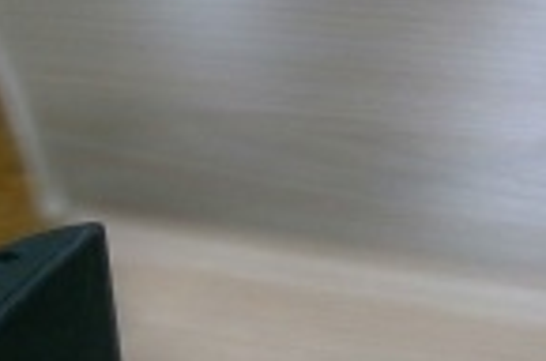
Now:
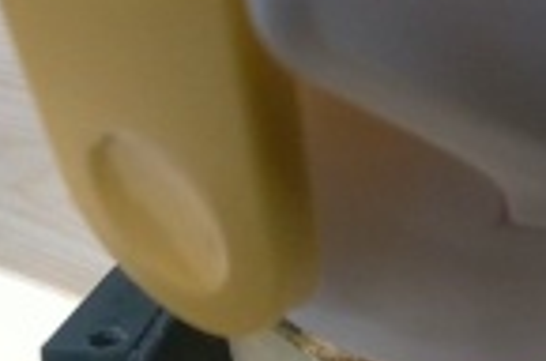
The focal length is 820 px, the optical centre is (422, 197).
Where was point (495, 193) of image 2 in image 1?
out of view
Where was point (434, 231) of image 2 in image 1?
out of view
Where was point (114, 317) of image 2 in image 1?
on the gripper
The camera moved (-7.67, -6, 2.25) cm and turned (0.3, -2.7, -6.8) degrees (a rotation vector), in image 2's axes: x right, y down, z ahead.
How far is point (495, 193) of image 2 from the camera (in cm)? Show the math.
Match in image 1: out of view, so can't triangulate
Estimated depth ≈ 5.1 cm
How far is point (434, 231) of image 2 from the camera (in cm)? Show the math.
Match in image 1: out of view, so can't triangulate
Estimated depth ≈ 5.4 cm
